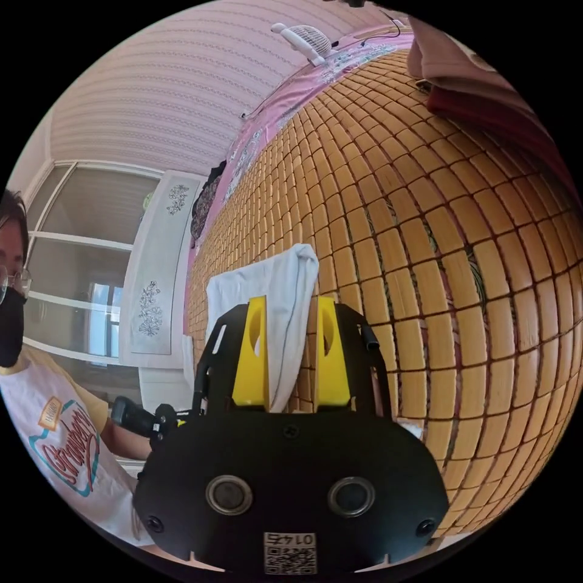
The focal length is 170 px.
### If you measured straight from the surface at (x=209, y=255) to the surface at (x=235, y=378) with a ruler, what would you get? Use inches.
roughly 26.4in

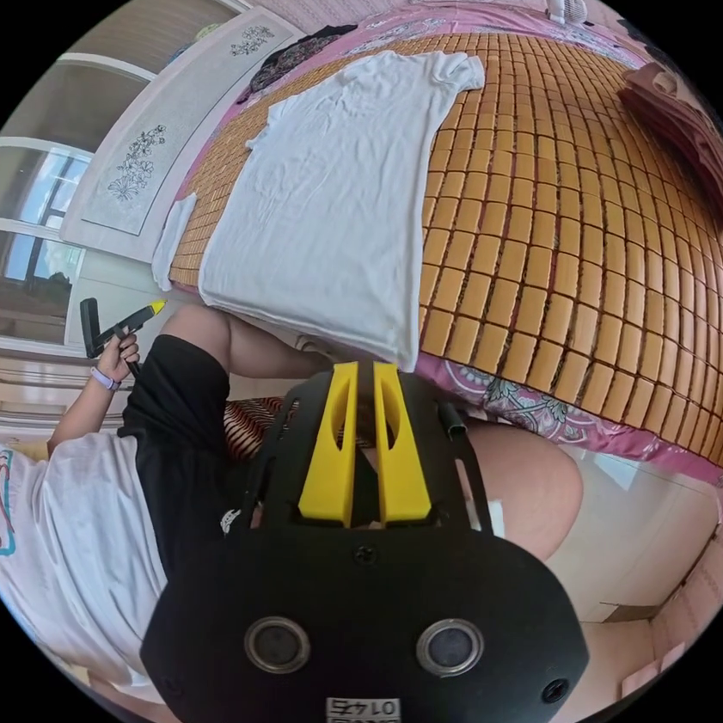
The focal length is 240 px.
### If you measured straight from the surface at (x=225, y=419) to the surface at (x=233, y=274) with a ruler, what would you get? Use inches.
roughly 9.0in

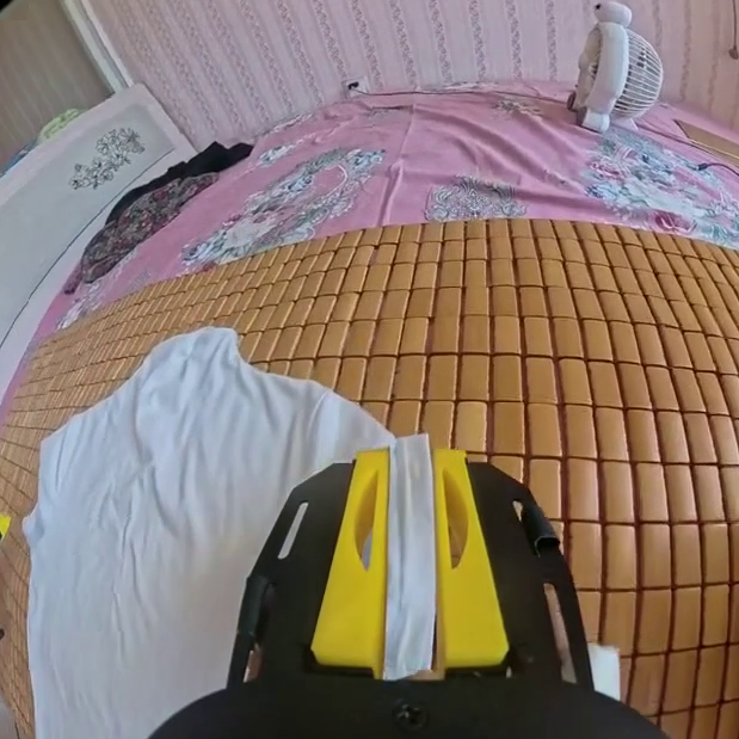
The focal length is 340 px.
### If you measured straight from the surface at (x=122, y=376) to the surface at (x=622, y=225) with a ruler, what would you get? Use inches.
roughly 23.7in

